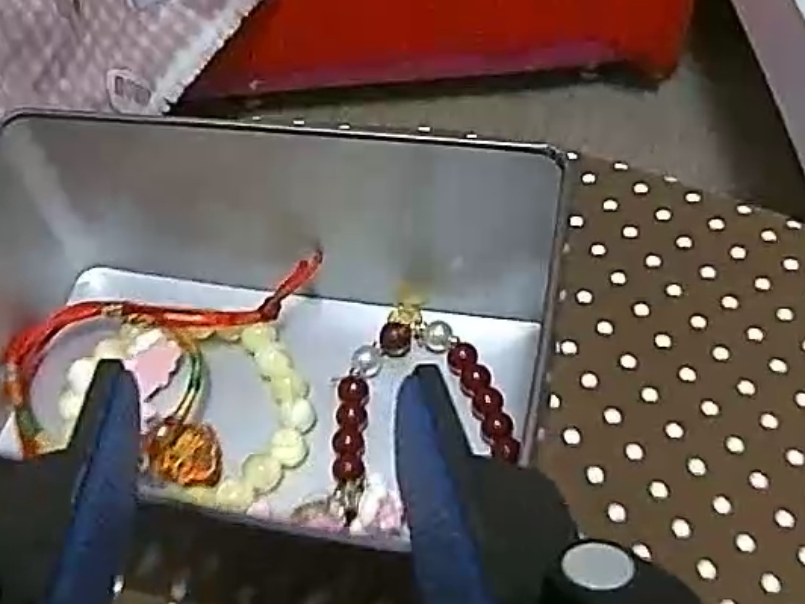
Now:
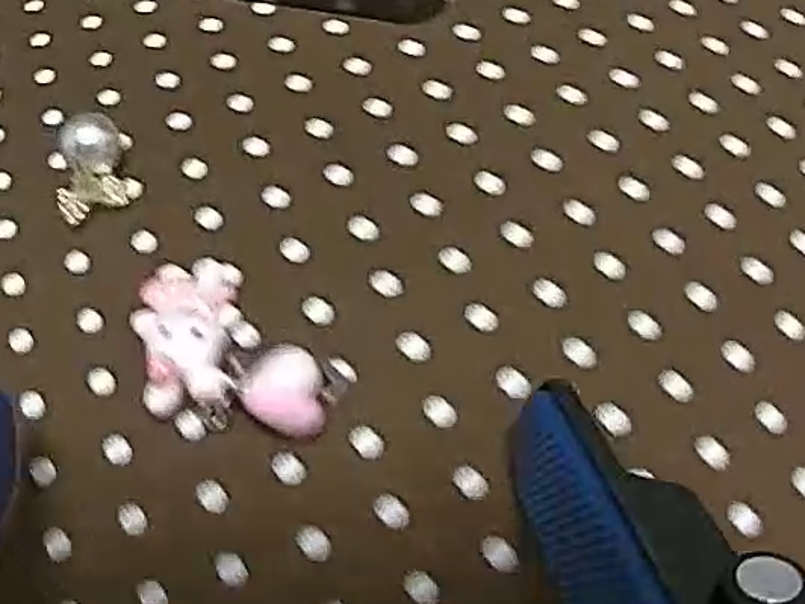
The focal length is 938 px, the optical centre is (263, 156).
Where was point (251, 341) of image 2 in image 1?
out of view
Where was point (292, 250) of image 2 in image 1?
out of view
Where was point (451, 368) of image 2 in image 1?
out of view
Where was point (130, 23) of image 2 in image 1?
out of view
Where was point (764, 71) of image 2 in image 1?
out of view
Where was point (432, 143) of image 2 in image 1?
out of view
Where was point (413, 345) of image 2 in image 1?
out of view
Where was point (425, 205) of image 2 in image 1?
out of view
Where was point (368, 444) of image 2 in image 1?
out of view
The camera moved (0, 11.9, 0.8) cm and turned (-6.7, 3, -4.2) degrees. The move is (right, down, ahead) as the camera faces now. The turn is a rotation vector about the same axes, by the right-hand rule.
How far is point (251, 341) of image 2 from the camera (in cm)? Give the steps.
Match in image 1: out of view, so can't triangulate
Depth by eye ≈ 14.5 cm
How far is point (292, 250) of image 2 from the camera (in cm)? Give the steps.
Match in image 1: out of view, so can't triangulate
Depth by eye ≈ 15.6 cm
